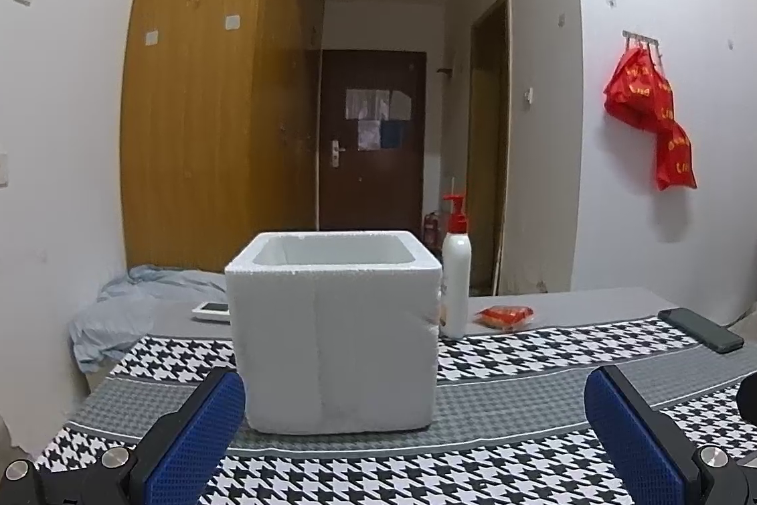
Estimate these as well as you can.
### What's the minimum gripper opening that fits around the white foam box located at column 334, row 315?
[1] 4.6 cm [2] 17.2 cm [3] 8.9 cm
2

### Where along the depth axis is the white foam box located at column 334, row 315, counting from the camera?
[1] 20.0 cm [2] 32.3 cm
2

